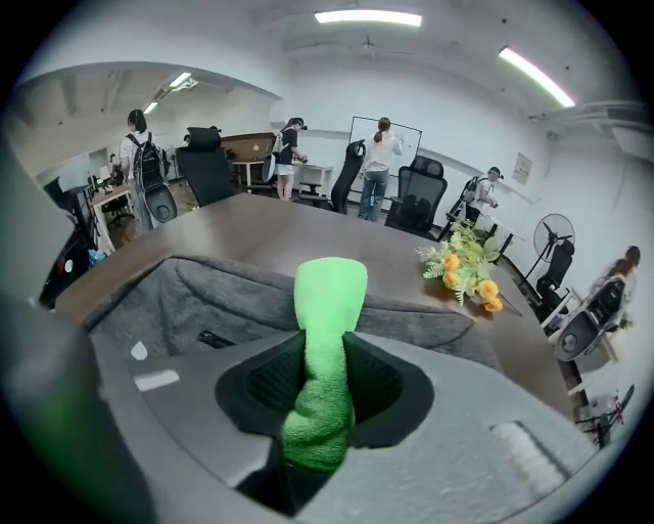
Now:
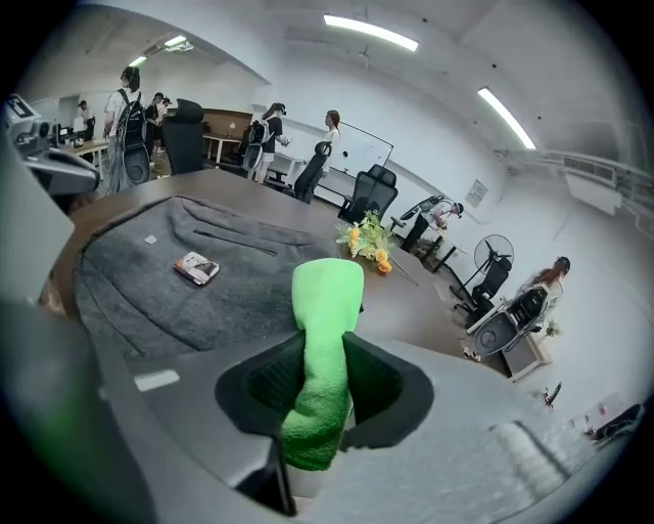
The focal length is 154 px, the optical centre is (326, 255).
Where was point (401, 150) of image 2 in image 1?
[429, 136]
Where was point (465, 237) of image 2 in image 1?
[520, 221]
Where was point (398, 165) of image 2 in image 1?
[430, 151]
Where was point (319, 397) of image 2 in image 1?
on the gripper
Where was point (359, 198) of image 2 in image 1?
[405, 197]
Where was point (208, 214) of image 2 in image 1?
[224, 288]
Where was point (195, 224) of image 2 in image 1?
[204, 315]
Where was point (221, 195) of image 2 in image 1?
[249, 231]
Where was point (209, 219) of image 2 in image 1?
[227, 301]
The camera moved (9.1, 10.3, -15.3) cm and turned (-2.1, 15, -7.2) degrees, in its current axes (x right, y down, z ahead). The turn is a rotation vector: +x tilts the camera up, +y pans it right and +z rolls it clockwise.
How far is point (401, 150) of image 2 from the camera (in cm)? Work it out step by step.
In image 1: (429, 136)
Lens distortion: too large to triangulate
Estimated depth: about 249.7 cm
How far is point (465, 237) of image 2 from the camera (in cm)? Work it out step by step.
In image 1: (520, 221)
Lens distortion: too large to triangulate
Estimated depth: about 299.8 cm
